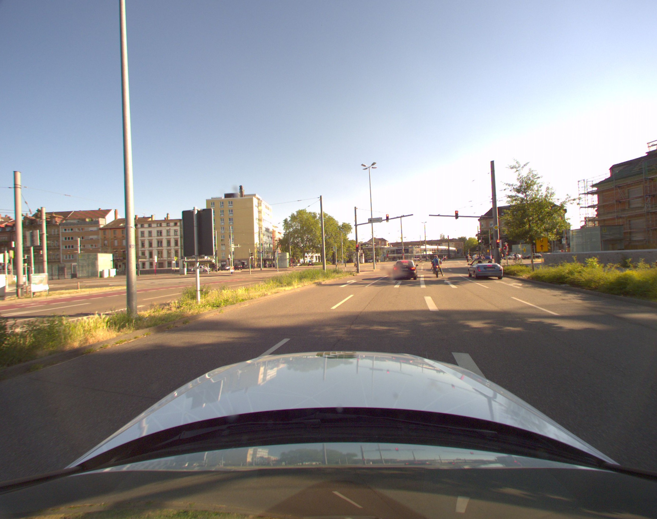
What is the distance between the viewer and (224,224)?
7893 cm

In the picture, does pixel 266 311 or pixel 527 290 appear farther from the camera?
pixel 527 290

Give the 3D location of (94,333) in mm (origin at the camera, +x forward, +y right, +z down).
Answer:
(4757, -4624, 1432)

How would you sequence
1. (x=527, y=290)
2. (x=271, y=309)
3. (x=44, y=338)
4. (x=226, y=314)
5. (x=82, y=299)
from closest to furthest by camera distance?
(x=44, y=338), (x=226, y=314), (x=271, y=309), (x=527, y=290), (x=82, y=299)

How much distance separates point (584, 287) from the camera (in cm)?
1046

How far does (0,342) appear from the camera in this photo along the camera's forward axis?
335 centimetres

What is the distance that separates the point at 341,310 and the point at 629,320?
22.1 ft

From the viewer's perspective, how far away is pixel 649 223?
3078 cm

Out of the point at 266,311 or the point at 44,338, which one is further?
the point at 266,311

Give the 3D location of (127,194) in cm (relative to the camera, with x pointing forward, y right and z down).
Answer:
(619, -518, -159)

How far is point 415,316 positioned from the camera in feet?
21.2

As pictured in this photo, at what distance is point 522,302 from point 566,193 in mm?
11439

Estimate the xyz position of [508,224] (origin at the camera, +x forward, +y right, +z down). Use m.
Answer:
(17.49, 12.46, -2.32)

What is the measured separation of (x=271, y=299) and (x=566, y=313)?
914 centimetres

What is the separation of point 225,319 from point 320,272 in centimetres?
1338

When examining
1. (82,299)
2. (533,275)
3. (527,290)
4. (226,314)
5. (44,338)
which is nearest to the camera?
(44,338)

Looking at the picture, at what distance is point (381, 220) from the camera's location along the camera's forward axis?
26525 mm

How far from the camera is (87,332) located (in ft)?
15.4

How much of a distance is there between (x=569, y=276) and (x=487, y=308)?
26.3ft

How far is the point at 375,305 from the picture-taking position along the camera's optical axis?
26.5ft

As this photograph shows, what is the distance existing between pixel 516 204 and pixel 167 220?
91.6 metres

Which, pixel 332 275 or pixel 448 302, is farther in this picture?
pixel 332 275

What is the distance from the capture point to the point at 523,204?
16399 millimetres
